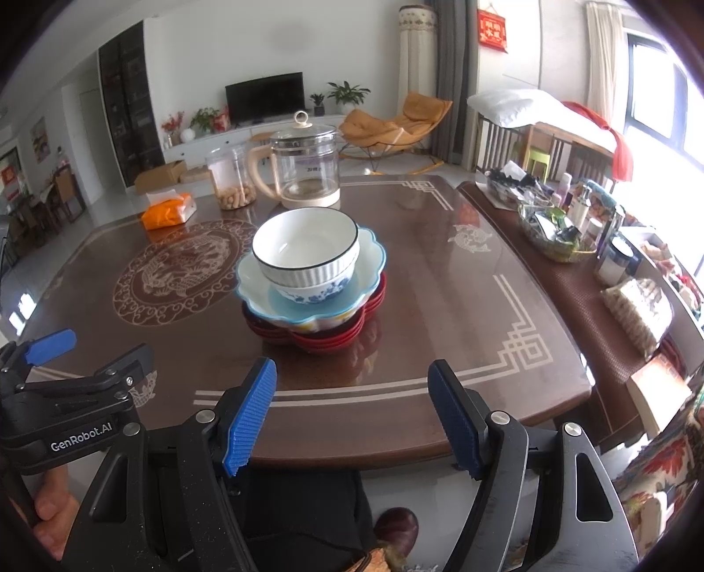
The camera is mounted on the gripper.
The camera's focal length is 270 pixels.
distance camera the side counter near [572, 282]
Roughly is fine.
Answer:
Looks like 49 centimeters.
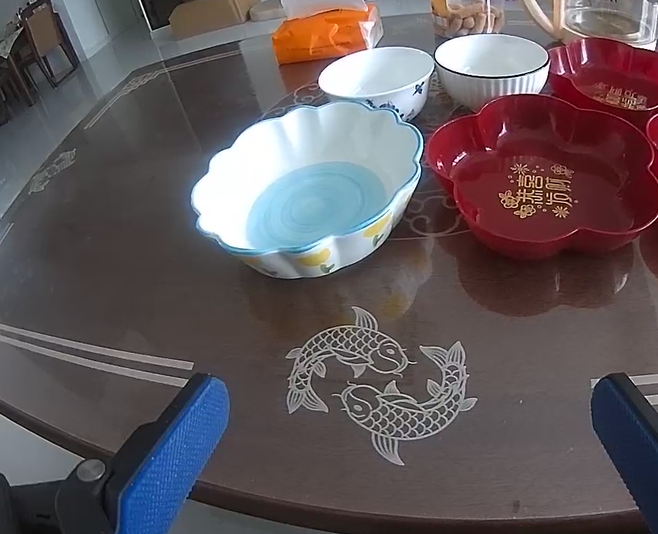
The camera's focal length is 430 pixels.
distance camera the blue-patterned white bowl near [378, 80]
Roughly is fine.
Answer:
Looks like 41 centimeters.
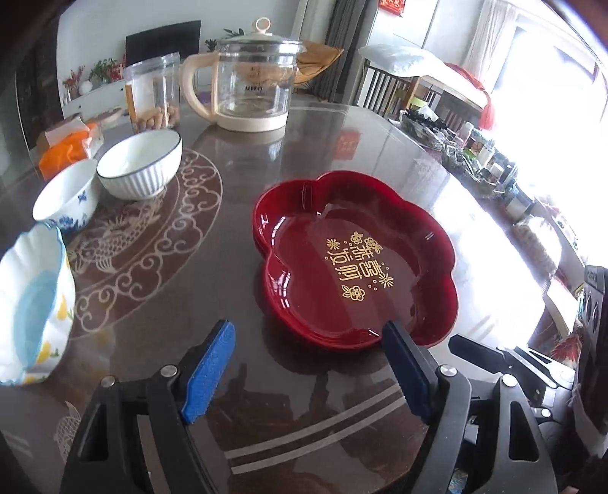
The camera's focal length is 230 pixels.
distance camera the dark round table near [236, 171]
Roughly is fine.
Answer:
Looks like 29 centimeters.
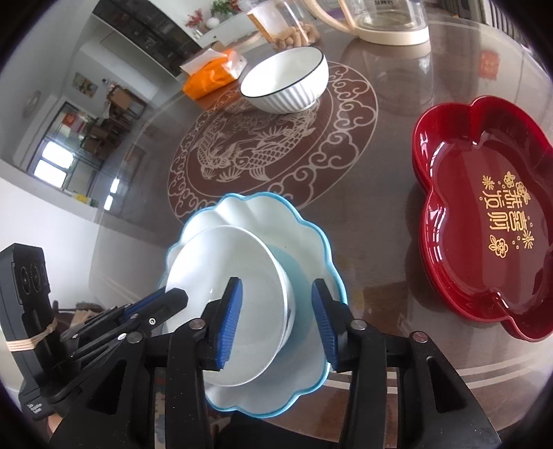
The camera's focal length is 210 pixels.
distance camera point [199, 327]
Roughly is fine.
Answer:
Looks like 7 centimeters.
